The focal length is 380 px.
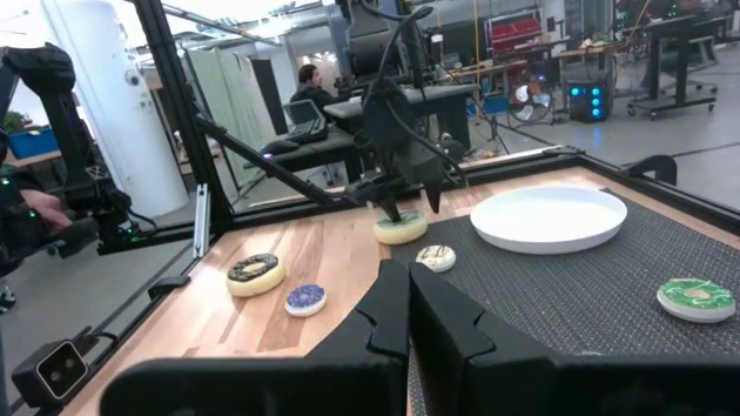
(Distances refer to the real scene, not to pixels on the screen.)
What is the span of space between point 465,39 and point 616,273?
354.0cm

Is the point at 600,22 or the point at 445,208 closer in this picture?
the point at 445,208

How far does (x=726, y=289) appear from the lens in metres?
0.333

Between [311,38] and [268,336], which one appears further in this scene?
[311,38]

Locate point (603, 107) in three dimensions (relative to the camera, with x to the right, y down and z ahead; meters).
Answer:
(2.228, -0.960, 3.614)

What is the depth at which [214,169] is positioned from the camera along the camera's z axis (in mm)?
758

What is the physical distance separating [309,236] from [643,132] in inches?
140.99

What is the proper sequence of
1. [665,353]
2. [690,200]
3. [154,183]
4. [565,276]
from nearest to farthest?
1. [665,353]
2. [565,276]
3. [690,200]
4. [154,183]

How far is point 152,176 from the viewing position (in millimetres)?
3266

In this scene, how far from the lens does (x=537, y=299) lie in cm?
37.7

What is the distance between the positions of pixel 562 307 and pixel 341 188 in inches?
22.15

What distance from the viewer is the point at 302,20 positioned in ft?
12.208

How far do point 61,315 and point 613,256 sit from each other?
269.7 centimetres

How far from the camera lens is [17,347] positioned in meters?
1.897

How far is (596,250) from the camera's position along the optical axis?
0.437 metres

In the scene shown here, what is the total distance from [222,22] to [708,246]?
4.013 m

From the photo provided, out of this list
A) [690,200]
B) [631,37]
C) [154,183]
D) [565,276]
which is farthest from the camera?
[631,37]

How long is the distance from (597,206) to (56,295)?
3.071 m

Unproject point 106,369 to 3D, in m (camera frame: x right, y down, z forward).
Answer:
(-0.285, 0.175, 0.410)

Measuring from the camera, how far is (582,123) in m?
3.844

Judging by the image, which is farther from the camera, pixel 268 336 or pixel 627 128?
pixel 627 128

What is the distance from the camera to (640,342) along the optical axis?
0.977 ft

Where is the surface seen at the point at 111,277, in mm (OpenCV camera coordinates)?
(-1712, 462, 2517)
